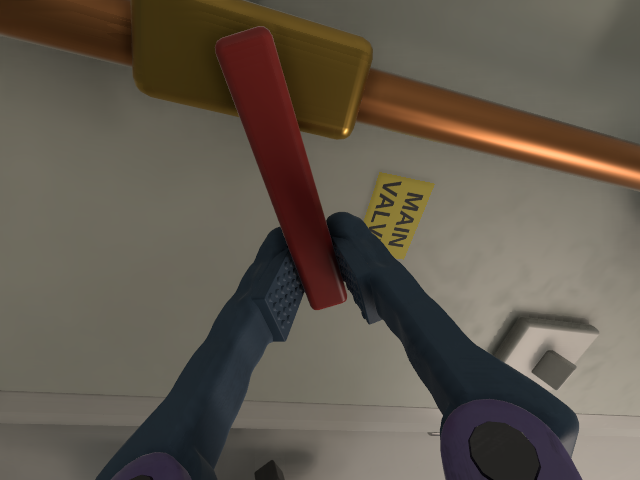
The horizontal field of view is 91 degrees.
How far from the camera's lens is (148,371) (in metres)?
0.257

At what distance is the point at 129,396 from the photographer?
0.881ft

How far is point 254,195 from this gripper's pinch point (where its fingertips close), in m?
0.081

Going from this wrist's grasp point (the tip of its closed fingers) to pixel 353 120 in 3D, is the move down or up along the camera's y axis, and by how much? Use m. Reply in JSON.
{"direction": "up", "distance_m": 0.049}

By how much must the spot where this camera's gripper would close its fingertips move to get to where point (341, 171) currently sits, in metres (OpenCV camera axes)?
(0.015, -0.047, 0.062)

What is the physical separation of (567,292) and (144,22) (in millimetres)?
342

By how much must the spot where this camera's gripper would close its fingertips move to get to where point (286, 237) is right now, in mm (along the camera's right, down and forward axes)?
(-11, -4, -25)

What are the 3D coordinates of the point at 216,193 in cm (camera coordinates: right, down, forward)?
(-6.4, -2.9, 19.4)

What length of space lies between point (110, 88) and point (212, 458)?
17.8cm

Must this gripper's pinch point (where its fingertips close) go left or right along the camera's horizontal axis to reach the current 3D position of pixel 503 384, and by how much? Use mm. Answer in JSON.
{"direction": "right", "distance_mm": 35}

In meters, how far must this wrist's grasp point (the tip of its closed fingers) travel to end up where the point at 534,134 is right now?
0.108

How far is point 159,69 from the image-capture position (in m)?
0.102

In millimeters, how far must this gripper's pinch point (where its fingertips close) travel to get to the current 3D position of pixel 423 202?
110

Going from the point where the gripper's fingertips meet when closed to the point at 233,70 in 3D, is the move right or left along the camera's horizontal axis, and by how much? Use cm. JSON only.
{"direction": "left", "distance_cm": 2.2}

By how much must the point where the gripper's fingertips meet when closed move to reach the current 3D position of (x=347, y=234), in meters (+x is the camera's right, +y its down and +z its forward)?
(0.011, -0.005, -0.021)

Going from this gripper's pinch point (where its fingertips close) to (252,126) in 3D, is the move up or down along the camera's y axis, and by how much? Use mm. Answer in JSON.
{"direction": "up", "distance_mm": 36}

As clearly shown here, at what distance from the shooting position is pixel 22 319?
22.0 cm

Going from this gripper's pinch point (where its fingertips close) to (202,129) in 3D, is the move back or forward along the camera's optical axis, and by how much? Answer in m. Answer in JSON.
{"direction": "forward", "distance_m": 0.040}

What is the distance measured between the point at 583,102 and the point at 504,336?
20.0 cm

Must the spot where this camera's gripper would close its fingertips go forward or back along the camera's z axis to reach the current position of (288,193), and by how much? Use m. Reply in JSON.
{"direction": "back", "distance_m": 0.034}
